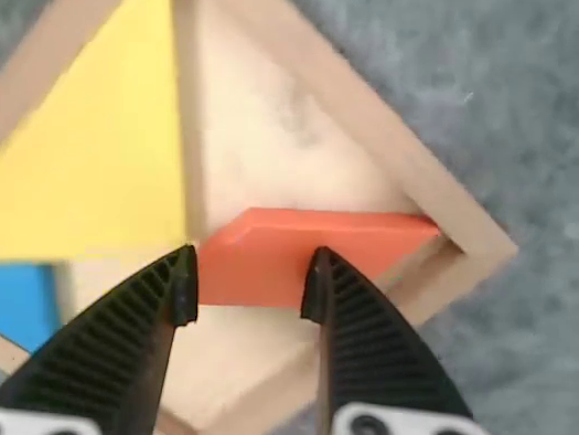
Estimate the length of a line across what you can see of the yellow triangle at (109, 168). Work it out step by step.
Real size ≈ 4.2 cm
Edge pixels: (38, 108), (185, 231)
Size in pixels = √((185 − 38)² + (231 − 108)²) = 192 px
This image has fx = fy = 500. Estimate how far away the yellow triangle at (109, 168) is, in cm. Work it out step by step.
Distance = focal length × real size ÷ size in pixels = 500 × 4.2 ÷ 192 = 10.9 cm
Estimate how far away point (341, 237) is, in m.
0.12
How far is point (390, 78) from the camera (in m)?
0.11
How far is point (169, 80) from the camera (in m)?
0.10
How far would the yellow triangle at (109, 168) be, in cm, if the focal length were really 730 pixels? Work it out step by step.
Distance = focal length × real size ÷ size in pixels = 730 × 4.2 ÷ 192 = 16.0 cm
